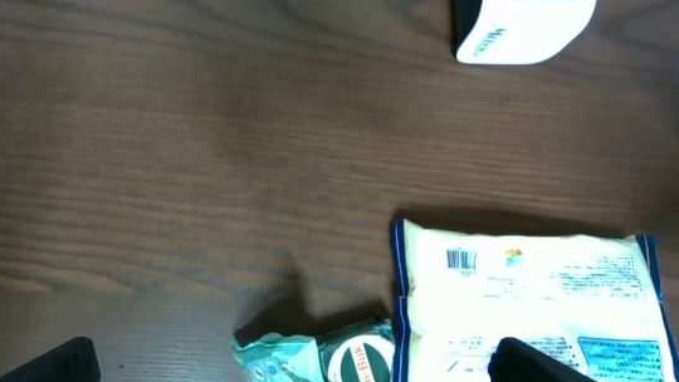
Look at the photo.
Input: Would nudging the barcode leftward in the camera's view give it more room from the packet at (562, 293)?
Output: yes
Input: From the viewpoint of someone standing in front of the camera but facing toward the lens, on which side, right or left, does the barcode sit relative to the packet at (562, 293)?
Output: right
